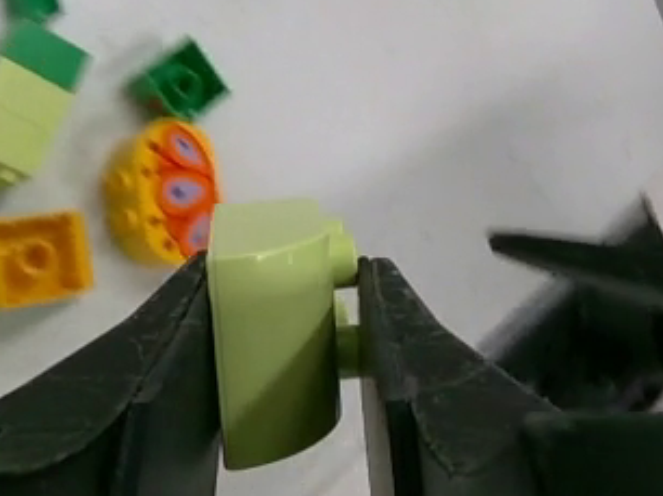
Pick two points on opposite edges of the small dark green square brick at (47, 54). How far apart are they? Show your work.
Real size ~ 3.3 cm
Opposite edges: (6, 33), (83, 73)
Apparent size = sqrt((83 - 6)**2 + (73 - 33)**2) = 87 px
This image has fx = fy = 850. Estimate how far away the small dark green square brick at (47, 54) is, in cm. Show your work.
Depth = focal length * real size / apparent size = 850 * 3.3 / 87 = 32.2 cm
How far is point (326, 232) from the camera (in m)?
0.14
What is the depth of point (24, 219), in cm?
30.5
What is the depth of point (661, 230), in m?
0.63
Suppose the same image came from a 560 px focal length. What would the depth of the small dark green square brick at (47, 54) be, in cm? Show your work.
Depth = focal length * real size / apparent size = 560 * 3.3 / 87 = 21.2 cm
